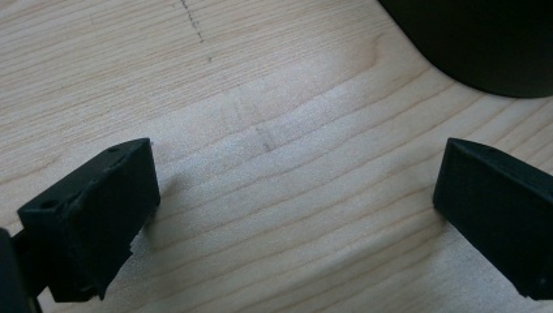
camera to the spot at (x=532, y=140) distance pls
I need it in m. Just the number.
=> 0.105
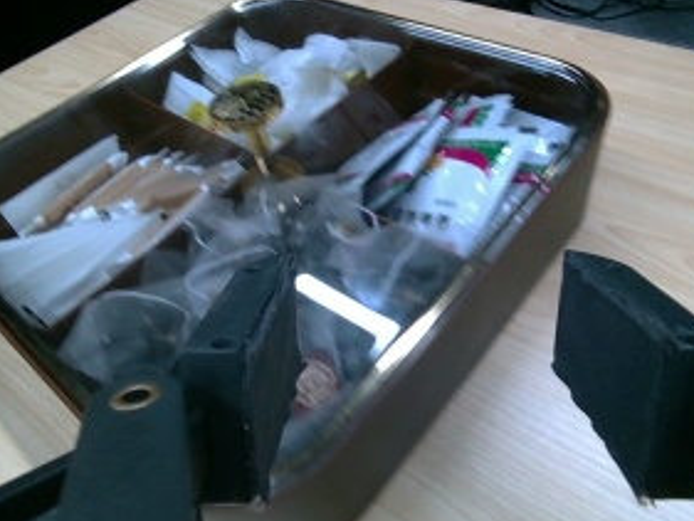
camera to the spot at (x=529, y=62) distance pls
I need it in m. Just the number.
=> 0.268
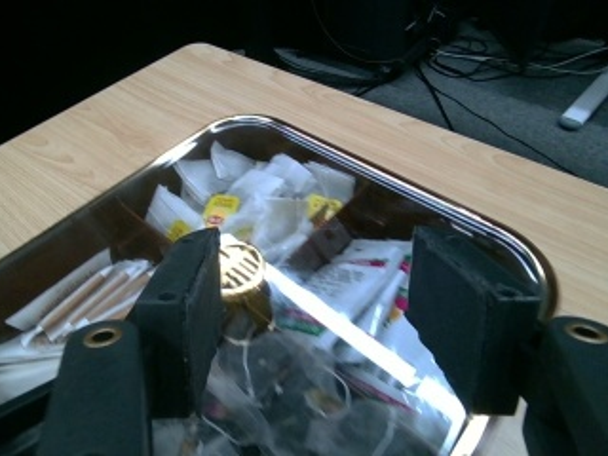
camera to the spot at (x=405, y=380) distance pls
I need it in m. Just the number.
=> 0.205
